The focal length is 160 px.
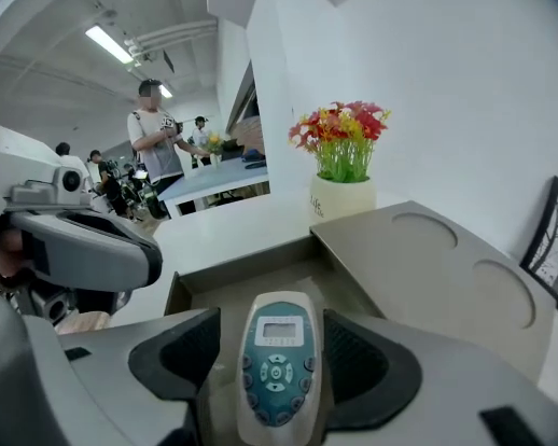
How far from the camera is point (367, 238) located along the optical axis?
0.157 metres

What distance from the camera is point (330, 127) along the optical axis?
0.195m

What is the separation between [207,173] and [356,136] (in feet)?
3.874

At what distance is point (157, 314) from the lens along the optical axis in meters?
0.151

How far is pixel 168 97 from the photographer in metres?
3.639

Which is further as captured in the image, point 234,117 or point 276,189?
point 234,117

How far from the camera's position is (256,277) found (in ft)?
0.609

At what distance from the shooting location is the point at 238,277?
17.9cm

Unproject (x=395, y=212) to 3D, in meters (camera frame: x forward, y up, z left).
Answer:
(0.194, 0.015, -0.157)

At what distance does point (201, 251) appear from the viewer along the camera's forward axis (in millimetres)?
257

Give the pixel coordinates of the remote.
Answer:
(275, 388)

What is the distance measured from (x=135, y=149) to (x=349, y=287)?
1.411 m

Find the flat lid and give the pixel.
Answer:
(431, 269)

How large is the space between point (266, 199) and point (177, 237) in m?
0.237

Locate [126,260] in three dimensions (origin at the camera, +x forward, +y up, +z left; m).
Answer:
(0.063, -0.018, 0.078)

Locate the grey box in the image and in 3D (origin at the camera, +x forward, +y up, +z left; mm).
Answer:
(248, 262), at (175, -44, 34)

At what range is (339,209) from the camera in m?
0.240

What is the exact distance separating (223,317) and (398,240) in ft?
0.638

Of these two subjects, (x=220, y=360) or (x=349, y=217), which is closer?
(x=220, y=360)

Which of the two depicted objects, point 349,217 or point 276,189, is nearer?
point 349,217
